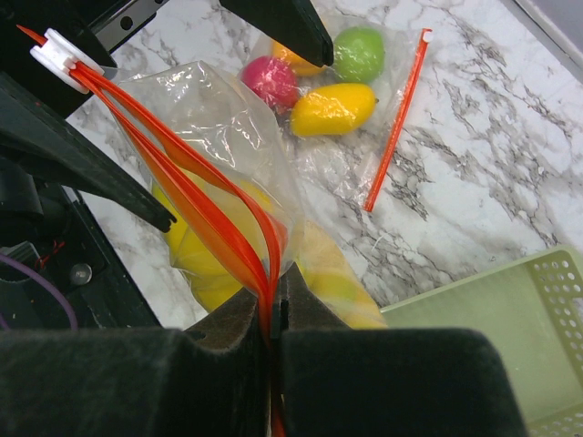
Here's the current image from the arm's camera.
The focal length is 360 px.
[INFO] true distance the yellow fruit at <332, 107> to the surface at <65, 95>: 36.5 cm
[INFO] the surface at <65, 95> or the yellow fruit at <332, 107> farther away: the yellow fruit at <332, 107>
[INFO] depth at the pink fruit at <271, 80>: 46.0 cm
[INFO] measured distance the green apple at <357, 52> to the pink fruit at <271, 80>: 12.1 cm
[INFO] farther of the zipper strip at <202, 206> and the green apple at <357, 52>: the green apple
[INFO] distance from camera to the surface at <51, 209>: 46.7 cm
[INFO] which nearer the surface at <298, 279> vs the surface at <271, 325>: the surface at <271, 325>
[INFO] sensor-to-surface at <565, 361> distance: 45.5 cm
